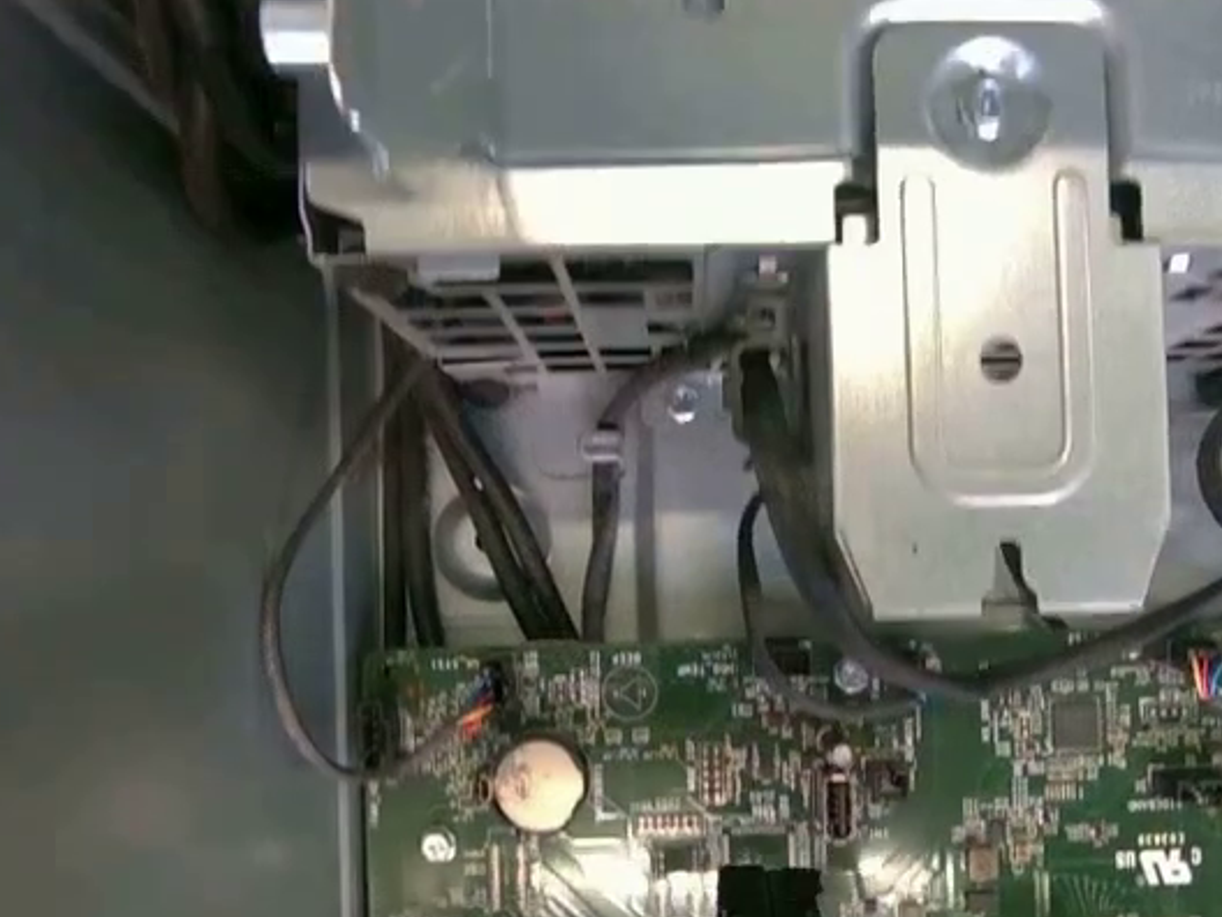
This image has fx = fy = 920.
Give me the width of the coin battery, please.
Looks like 20 millimetres.
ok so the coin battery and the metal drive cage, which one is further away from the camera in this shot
The more distant is the coin battery.
